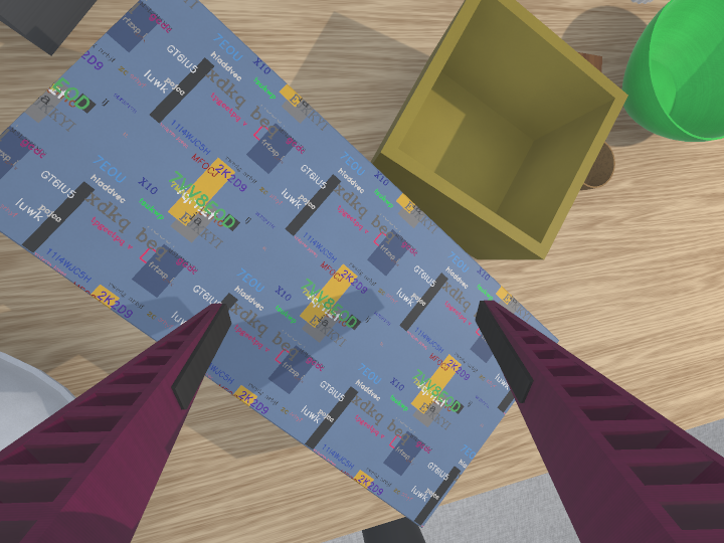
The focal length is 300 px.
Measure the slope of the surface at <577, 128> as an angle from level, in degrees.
90 degrees
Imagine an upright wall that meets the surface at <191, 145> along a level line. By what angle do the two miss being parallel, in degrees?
90 degrees
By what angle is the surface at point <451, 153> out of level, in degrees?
0 degrees
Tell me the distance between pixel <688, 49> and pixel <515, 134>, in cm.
16.8 centimeters
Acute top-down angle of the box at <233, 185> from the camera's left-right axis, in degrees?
40 degrees
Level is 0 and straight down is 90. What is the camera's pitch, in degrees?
79 degrees
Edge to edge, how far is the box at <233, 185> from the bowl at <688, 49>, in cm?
19.2 centimeters
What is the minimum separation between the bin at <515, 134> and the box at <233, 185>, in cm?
1.5 centimeters
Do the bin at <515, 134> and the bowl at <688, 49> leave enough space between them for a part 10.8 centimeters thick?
nope
